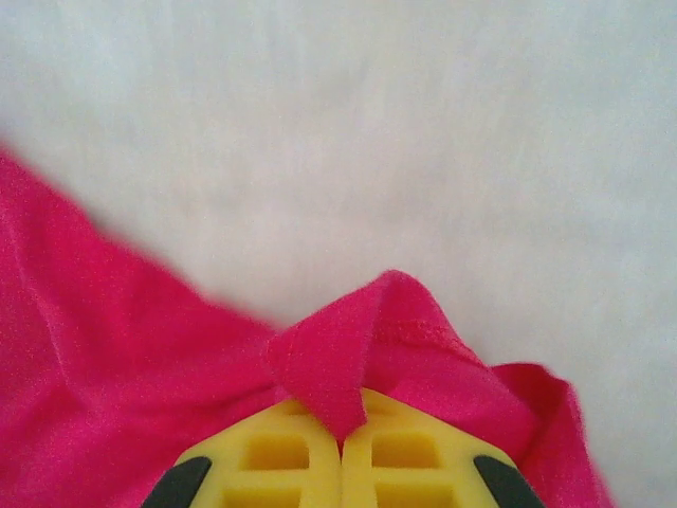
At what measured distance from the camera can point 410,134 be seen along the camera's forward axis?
25.1 cm

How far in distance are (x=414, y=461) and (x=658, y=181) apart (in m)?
0.236

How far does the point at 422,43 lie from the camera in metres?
0.258

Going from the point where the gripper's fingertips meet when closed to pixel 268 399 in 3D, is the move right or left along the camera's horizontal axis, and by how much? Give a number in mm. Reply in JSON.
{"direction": "left", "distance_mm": 38}

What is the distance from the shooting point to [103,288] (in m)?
0.262

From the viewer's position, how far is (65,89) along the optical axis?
0.980 ft

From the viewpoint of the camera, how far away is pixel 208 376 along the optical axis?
0.767ft

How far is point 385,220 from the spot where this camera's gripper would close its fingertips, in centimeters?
16.6

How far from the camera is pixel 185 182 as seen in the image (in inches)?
10.71

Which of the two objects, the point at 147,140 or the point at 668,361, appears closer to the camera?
the point at 668,361

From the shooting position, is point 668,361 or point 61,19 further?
point 61,19

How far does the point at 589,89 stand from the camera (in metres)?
0.237

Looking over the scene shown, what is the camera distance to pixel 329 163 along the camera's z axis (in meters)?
0.257

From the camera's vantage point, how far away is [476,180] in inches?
9.49

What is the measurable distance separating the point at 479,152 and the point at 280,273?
13.8 cm

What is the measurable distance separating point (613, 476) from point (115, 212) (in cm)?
32.9

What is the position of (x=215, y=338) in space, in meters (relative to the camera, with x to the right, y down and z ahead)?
(-0.070, 0.049, 0.246)

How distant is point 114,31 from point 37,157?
0.350ft

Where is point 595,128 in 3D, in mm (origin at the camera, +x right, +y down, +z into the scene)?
(149, -72, 234)

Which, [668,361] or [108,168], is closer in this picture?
[668,361]

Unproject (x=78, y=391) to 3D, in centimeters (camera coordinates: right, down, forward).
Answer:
(-15.2, 8.1, 24.5)

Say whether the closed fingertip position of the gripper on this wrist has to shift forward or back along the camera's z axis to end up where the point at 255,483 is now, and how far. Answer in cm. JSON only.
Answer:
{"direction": "back", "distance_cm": 3.4}

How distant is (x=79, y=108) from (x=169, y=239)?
12.4 cm

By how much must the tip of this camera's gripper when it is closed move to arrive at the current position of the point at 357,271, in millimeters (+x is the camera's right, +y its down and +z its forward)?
(12, -26, 153)

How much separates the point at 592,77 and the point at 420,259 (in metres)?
0.145
